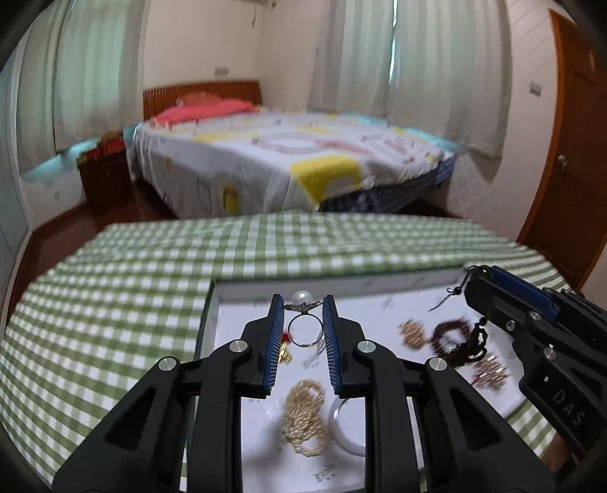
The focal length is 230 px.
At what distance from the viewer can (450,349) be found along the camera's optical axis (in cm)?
20.2

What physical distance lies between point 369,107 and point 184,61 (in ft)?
6.118

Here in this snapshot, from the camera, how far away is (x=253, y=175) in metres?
0.507

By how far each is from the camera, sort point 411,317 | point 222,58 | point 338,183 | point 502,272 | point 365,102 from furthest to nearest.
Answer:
point 222,58 > point 365,102 > point 338,183 > point 411,317 > point 502,272

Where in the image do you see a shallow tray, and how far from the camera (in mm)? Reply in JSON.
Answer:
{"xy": [213, 299], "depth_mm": 226}

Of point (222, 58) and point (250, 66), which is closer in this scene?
point (222, 58)

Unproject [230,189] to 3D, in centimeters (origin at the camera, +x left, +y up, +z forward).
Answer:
(19.4, 14.8, 59.2)

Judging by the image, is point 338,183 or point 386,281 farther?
point 338,183

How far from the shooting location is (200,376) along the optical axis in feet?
0.218

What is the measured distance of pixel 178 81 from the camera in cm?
164.4

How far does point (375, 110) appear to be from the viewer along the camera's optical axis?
150.0 cm

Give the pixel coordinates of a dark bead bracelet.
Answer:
(453, 337)

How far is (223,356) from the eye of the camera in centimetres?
7.2

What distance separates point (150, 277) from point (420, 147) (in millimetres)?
1355

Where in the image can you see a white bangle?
[347,432]

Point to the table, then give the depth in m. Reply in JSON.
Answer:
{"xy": [125, 288], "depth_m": 0.247}

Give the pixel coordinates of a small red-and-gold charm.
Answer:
(285, 352)

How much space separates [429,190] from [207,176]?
1.533 meters

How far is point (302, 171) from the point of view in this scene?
45.2cm

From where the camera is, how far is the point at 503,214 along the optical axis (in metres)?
1.183

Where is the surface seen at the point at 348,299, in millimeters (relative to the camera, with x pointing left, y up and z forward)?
(-52, -64, 264)

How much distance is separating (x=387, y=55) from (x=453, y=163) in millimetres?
935

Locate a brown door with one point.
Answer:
(572, 159)
